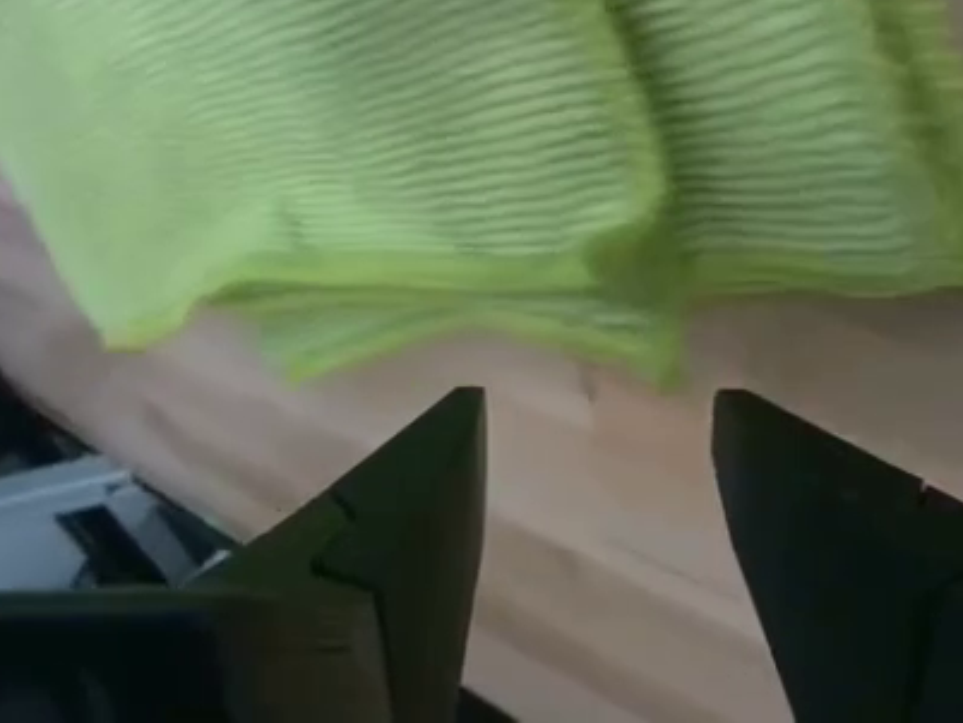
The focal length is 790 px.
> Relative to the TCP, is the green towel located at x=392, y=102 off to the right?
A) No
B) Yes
A
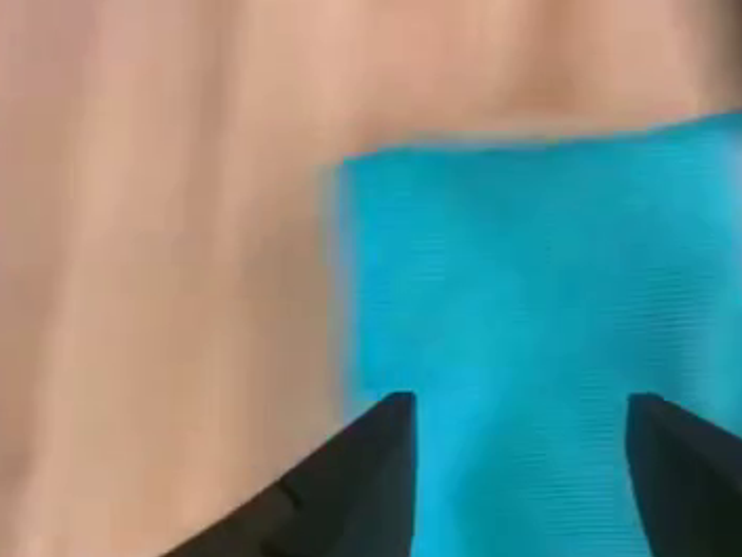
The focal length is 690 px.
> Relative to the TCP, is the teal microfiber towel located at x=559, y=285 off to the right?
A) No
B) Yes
B
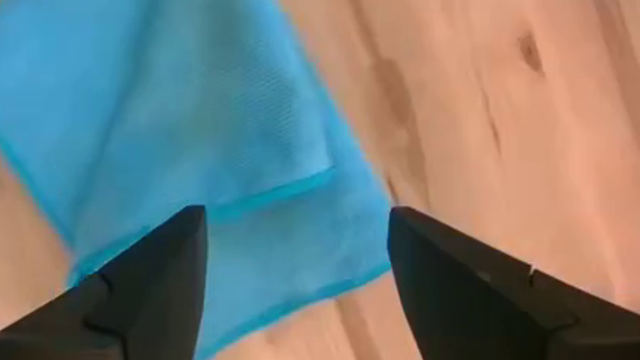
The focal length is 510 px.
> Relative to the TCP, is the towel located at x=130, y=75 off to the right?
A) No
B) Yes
A
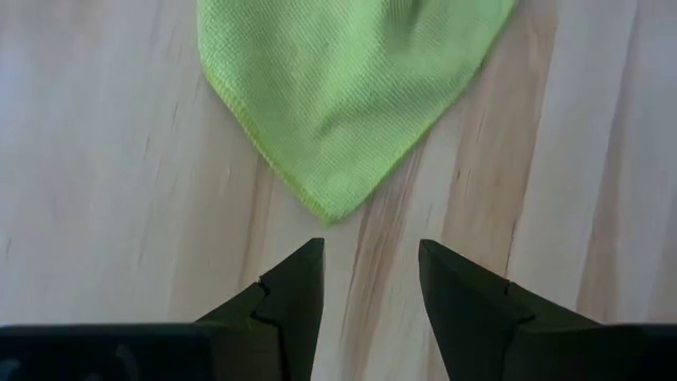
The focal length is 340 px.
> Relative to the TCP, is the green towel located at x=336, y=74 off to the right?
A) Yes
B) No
B
